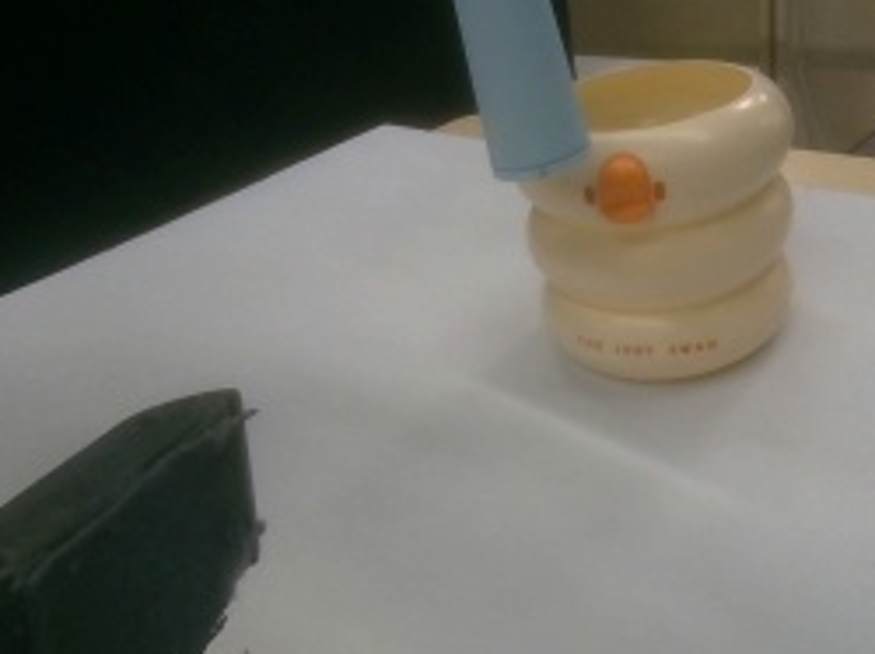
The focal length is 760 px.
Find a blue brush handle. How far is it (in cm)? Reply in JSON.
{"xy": [505, 15], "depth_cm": 20.6}
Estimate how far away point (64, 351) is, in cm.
41.3
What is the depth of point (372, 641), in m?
0.22
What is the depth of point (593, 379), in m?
0.31
